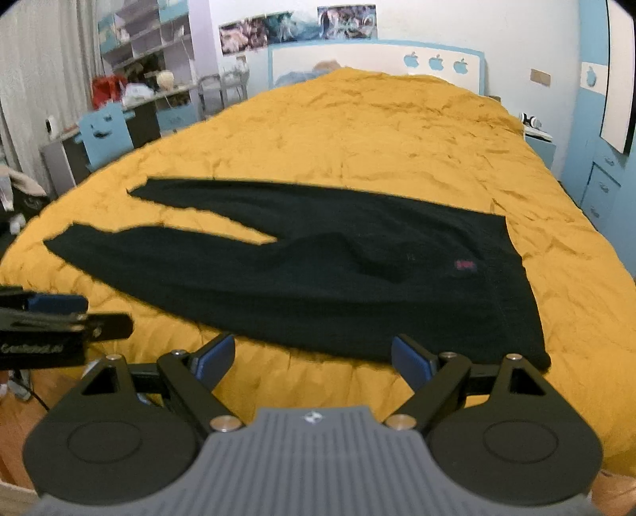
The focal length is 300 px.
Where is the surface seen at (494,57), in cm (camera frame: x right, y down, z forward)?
(123.5, -143.6, 136.8)

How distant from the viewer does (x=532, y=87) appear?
137.5 cm

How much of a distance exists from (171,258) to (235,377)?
0.700 feet

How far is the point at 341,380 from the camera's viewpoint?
0.861 ft

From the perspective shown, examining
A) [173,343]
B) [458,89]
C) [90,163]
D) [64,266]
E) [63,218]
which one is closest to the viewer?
[173,343]

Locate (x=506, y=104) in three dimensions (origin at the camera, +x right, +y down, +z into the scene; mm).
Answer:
(1366, -1159, 1548)

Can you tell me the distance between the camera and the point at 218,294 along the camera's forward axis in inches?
13.17

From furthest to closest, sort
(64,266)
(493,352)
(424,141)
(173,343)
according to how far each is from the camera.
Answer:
(424,141)
(64,266)
(173,343)
(493,352)

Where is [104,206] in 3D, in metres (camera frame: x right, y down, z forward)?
(-0.567, -0.165, 0.649)

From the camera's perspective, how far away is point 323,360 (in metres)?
0.279

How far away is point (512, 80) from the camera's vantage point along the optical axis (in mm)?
1417

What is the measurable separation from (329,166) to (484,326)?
0.568m

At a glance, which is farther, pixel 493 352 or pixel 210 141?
pixel 210 141

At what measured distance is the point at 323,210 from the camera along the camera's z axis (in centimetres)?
53.4

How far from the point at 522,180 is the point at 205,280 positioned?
83.2cm

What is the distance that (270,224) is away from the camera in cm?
49.8

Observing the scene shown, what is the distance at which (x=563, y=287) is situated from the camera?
12.77 inches

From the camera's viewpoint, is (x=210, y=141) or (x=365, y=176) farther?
(x=210, y=141)

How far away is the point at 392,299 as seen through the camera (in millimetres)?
309

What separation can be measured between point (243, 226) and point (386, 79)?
4.779 ft

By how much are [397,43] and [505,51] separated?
78.5 cm

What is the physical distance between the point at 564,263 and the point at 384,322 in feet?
1.196

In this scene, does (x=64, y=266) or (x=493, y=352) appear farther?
(x=64, y=266)
